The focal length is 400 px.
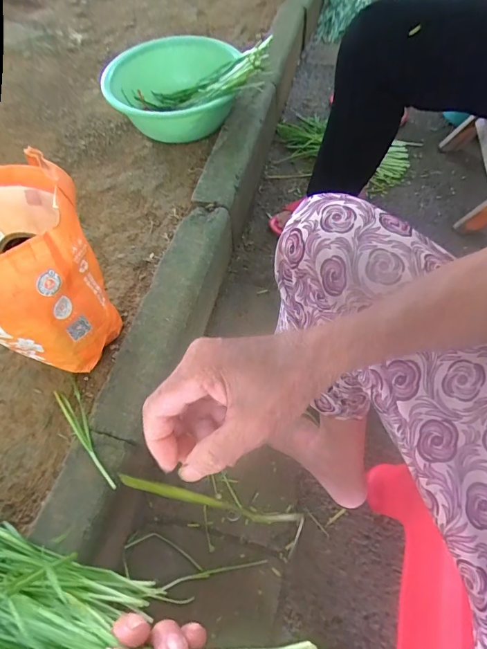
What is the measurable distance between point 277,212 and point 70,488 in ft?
2.661

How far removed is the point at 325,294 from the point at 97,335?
0.417 meters

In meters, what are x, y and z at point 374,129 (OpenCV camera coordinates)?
(0.270, -0.402, 0.818)

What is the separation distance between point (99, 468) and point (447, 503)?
1.477 feet

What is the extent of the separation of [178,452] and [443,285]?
21.0 centimetres

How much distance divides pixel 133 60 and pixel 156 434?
1.154 metres

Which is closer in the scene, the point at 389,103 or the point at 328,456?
the point at 328,456

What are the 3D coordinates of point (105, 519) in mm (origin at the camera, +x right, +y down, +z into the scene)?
(-187, 263, 537)

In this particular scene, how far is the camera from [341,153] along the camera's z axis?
925 mm

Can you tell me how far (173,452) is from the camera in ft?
0.825

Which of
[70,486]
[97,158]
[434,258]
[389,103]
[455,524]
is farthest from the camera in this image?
[97,158]

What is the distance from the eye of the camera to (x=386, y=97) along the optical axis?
0.709 meters

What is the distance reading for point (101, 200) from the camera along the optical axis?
0.941 metres

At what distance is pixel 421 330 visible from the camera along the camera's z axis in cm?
26.3

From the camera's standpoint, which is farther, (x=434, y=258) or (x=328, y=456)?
(x=328, y=456)

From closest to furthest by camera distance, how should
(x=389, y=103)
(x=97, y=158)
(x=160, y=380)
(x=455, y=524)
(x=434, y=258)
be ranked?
(x=455, y=524) < (x=434, y=258) < (x=160, y=380) < (x=389, y=103) < (x=97, y=158)

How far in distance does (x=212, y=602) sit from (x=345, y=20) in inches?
101.39

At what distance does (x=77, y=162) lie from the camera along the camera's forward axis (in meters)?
1.025

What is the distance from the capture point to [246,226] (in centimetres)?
103.2

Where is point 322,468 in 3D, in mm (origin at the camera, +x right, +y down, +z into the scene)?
(119, 218, 603)

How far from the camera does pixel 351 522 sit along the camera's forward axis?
2.103 feet

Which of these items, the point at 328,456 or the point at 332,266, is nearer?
the point at 332,266

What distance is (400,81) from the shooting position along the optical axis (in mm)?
665
